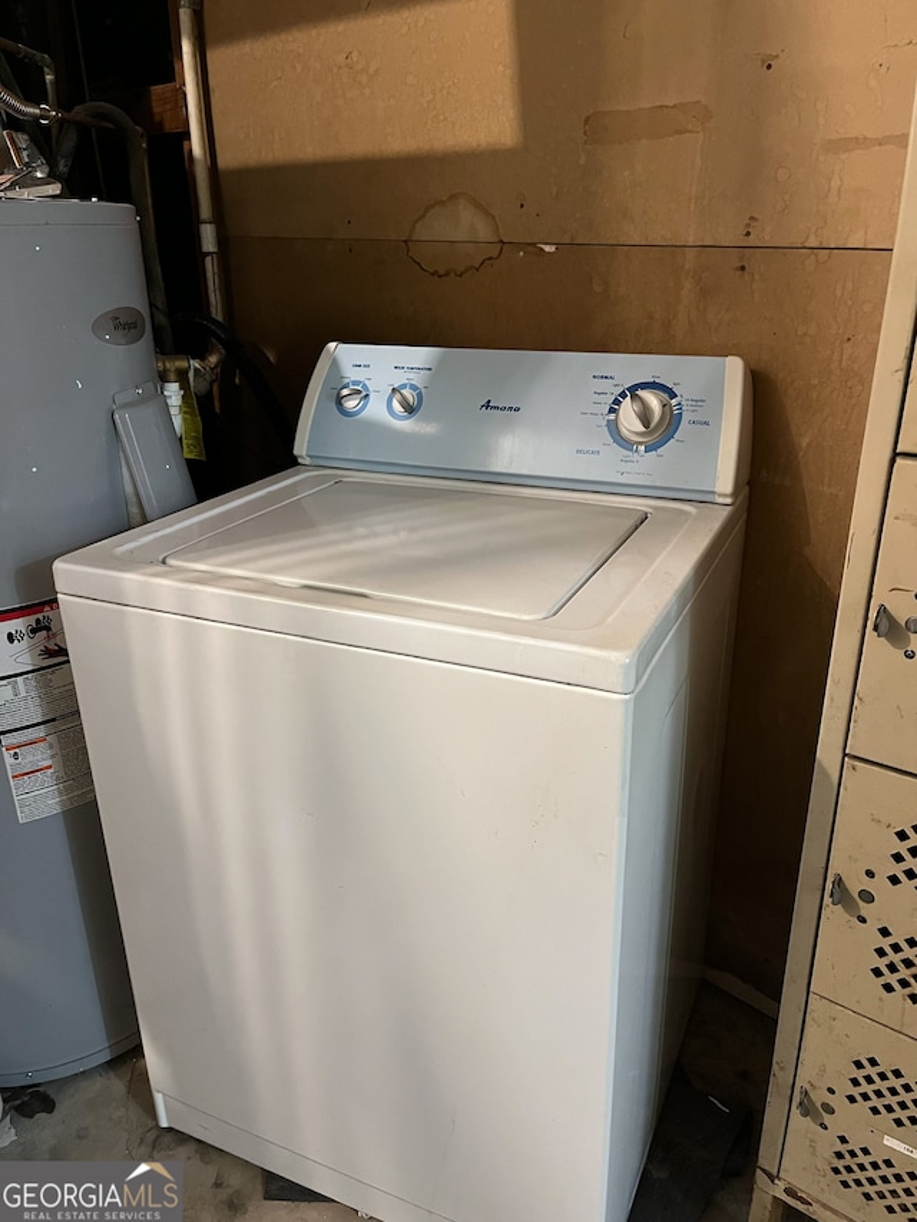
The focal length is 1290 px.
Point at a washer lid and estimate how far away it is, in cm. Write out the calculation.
Pixel: (421, 547)
Edges: (172, 552), (615, 547)
Apparent span = sqrt((615 - 172)^2 + (552 - 547)^2) = 443 px
Real span: about 53.6 cm
Depth = focal length * real span / apparent span = 1290 * 53.6 / 443 = 156.1 cm
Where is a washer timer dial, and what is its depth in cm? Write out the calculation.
Pixel: (644, 416)
Edges: (609, 433), (679, 398)
Apparent span = sqrt((679 - 609)^2 + (433 - 398)^2) = 78 px
Real span: about 10.4 cm
Depth = focal length * real span / apparent span = 1290 * 10.4 / 78 = 172.0 cm
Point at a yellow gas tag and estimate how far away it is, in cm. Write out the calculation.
Pixel: (191, 420)
Edges: (184, 370), (195, 457)
Apparent span = sqrt((195 - 184)^2 + (457 - 370)^2) = 88 px
Real span: about 13.4 cm
Depth = focal length * real span / apparent span = 1290 * 13.4 / 88 = 196.4 cm
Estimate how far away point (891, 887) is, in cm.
142.7
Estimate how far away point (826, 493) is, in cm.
174.4
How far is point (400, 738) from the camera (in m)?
1.399
